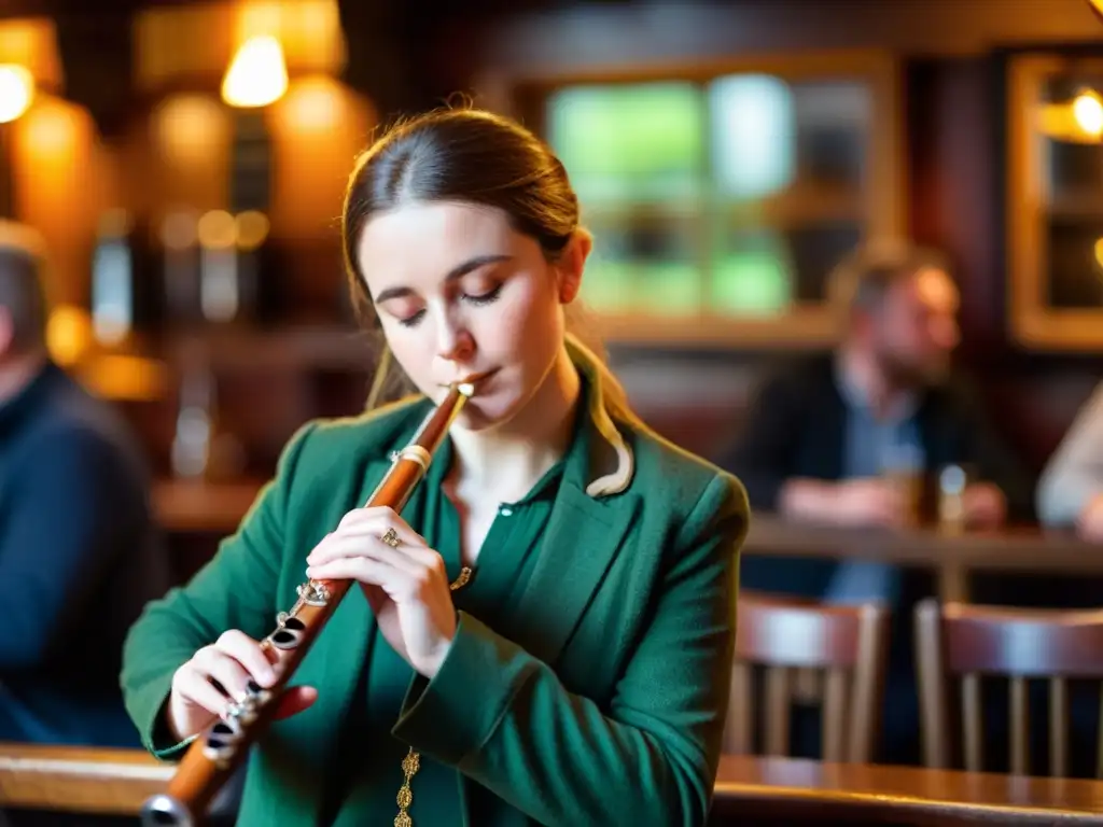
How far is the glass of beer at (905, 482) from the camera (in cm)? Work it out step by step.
Edge pixels: (904, 442), (904, 524)
Physical size ≈ 21.8 cm
Size in the image = 524 − 442 = 82 px
Focal length ≈ 1420 px
Depth = focal length × physical size / size in the image = 1420 × 21.8 / 82 = 377.5 cm
